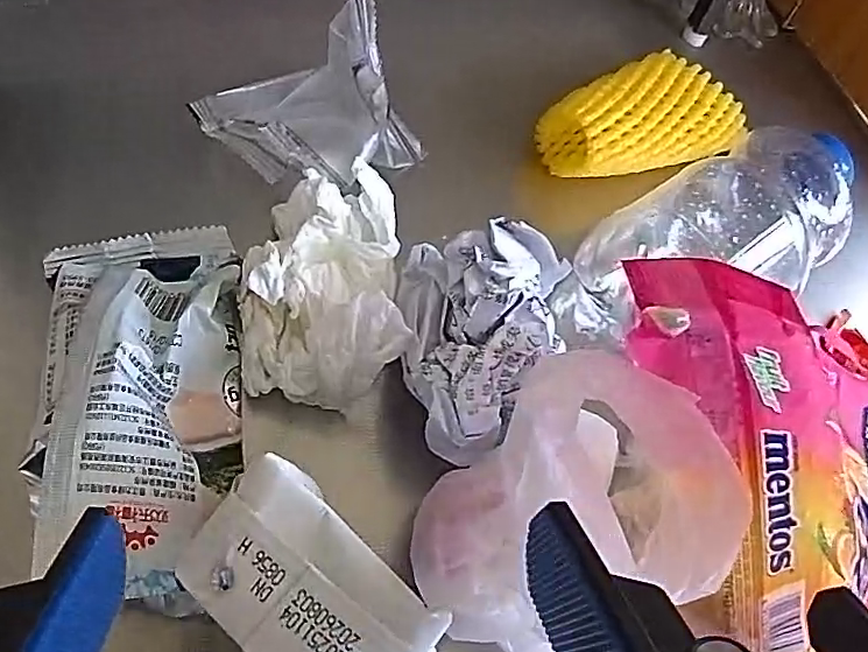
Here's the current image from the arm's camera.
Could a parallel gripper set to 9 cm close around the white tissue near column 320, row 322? yep
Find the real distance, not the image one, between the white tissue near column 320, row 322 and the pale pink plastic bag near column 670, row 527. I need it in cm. 10.6
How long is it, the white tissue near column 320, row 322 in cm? 6.8
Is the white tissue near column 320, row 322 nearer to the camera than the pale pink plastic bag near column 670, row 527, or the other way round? pale pink plastic bag
